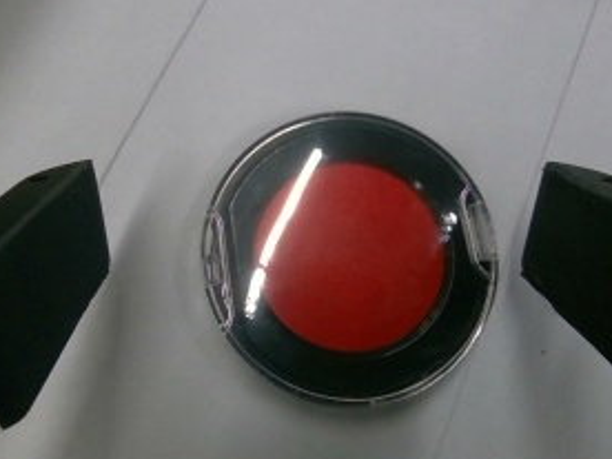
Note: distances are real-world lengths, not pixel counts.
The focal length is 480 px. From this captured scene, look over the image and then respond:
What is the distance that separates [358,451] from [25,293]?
73 millimetres

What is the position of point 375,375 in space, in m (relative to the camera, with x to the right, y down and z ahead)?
(0.014, 0.029, 0.098)

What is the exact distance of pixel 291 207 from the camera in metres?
0.104

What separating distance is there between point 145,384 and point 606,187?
0.095 m

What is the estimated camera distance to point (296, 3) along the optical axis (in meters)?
0.126

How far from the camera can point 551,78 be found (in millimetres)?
127

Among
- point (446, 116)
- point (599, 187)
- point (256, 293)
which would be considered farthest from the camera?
point (446, 116)

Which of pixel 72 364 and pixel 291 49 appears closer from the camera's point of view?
pixel 72 364

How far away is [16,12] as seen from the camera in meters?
0.119

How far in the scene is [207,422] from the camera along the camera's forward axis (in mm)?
101

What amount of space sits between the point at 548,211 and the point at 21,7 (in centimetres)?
13.2

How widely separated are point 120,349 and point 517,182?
0.100 metres

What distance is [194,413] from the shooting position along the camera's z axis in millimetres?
101

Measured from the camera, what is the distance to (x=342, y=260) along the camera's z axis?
0.103 metres

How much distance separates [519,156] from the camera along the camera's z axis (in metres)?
0.121

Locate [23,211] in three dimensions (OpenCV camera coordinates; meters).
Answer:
(-0.041, -0.003, 0.068)

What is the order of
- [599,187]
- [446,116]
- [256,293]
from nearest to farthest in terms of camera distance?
[599,187] → [256,293] → [446,116]

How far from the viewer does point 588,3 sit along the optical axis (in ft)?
0.436

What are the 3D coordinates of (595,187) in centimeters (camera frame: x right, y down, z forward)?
(4.7, -0.7, 7.9)

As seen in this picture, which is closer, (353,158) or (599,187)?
(599,187)

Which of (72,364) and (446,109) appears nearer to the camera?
(72,364)

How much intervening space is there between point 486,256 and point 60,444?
9.8 cm

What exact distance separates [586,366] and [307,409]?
63mm
